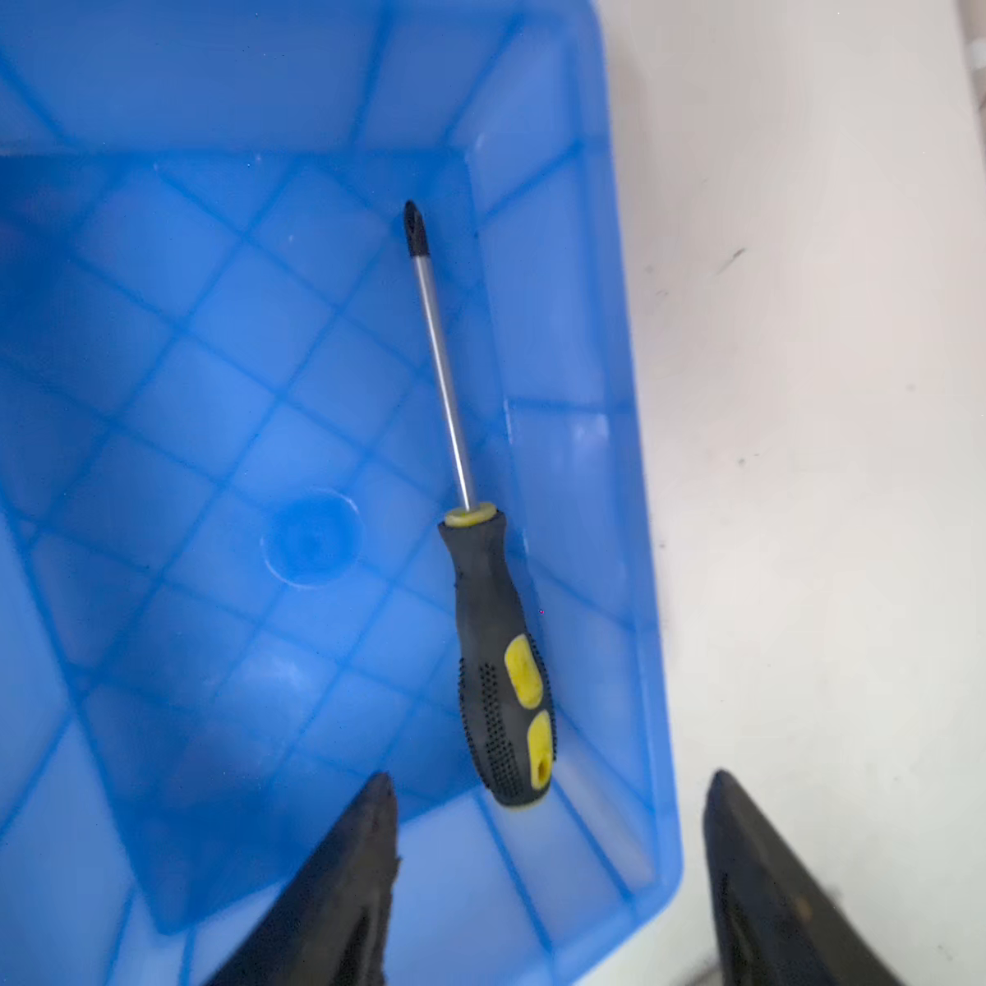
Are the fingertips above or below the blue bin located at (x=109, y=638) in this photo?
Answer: below
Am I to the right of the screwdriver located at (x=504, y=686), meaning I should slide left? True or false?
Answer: true
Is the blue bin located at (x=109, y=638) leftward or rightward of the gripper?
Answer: left
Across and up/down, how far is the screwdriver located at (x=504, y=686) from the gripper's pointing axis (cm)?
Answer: left by 1.1; down by 2.2
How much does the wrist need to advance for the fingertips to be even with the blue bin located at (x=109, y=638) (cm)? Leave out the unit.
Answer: 3.6
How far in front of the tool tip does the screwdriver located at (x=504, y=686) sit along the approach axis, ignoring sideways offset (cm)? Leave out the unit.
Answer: 4.5
